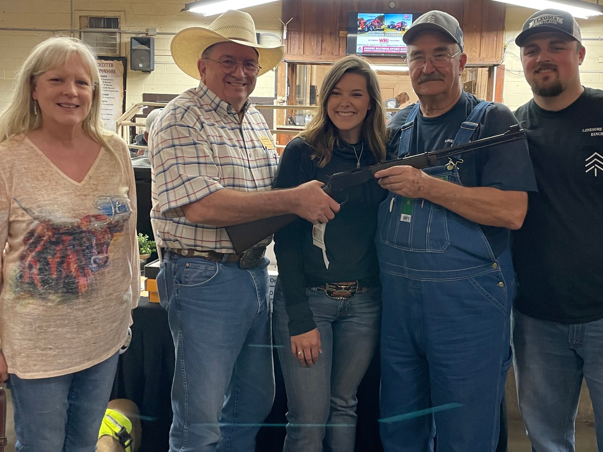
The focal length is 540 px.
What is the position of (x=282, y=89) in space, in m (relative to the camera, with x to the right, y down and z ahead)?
(-0.27, -1.95, 7.66)

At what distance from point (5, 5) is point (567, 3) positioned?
770 cm

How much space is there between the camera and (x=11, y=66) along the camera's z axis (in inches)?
320

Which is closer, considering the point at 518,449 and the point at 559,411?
the point at 559,411

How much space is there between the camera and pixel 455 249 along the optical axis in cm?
159

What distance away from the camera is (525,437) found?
2.77 metres

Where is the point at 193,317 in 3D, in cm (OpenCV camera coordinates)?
(-33, 29, 169)

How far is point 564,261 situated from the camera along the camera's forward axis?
1.63m

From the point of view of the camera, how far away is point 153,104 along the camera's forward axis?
13.7ft

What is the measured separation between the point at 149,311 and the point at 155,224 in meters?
0.57

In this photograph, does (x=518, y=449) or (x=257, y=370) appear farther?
(x=518, y=449)

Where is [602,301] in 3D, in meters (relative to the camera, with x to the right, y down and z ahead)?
(0.92, 0.23, 1.62)

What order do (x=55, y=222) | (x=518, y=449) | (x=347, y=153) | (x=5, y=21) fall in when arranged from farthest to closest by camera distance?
(x=5, y=21)
(x=518, y=449)
(x=347, y=153)
(x=55, y=222)

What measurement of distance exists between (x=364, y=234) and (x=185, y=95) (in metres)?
0.73

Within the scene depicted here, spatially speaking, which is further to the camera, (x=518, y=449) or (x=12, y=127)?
(x=518, y=449)

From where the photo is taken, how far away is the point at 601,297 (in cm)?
161

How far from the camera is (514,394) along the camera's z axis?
2.79 meters

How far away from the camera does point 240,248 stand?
1680 mm

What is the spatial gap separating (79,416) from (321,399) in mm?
732

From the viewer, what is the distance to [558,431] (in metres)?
1.77

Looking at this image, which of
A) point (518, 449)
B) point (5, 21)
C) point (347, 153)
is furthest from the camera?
point (5, 21)

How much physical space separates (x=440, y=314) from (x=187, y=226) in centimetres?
82

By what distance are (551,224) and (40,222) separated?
1.49 m
